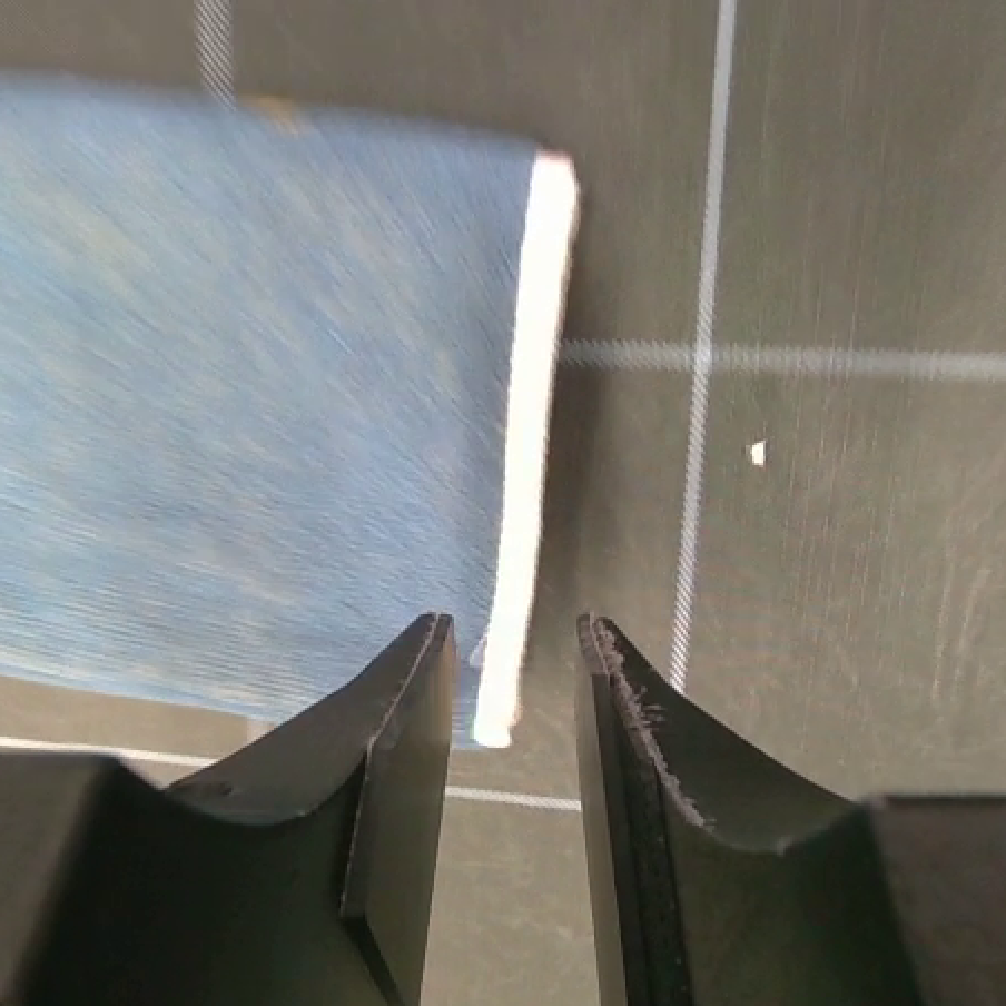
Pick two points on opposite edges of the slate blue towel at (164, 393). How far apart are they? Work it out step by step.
True size ≈ 13.6 cm
Opposite edges: (129, 695), (199, 98)
Size in pixels = sqrt((199 - 129)^2 + (695 - 98)^2) = 601 px
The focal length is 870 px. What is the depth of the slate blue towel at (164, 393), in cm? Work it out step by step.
Depth = focal length * true size / size in pixels = 870 * 13.6 / 601 = 19.7 cm
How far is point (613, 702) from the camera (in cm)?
10.5
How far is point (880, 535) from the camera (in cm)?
18.4
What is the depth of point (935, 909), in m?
0.031
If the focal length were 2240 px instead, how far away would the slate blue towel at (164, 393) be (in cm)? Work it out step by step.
Depth = focal length * true size / size in pixels = 2240 * 13.6 / 601 = 50.7 cm
